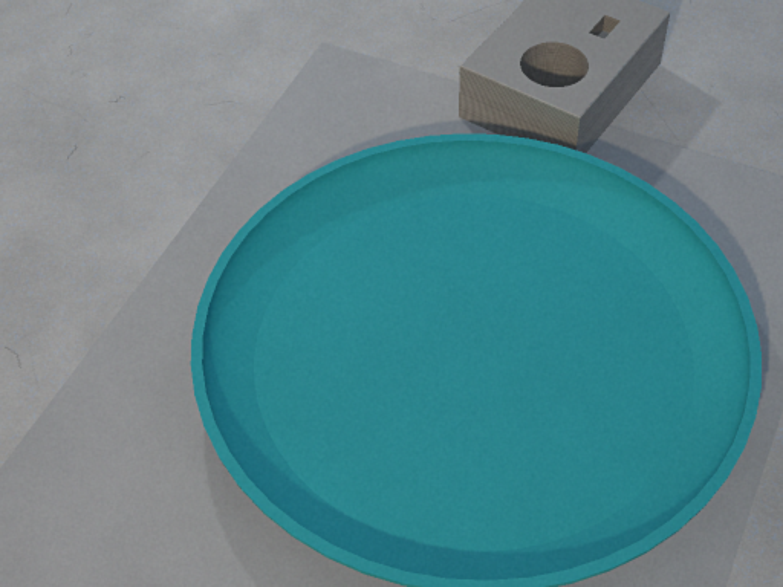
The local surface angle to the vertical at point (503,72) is 90 degrees.
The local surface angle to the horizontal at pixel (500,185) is 23 degrees.
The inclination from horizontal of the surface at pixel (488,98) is 90 degrees.
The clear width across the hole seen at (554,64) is 3 cm.
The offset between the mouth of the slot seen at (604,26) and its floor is 1 cm.
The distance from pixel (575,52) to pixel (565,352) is 15 cm.
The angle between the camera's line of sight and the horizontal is 51 degrees.
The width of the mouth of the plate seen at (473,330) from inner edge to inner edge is 20 cm.
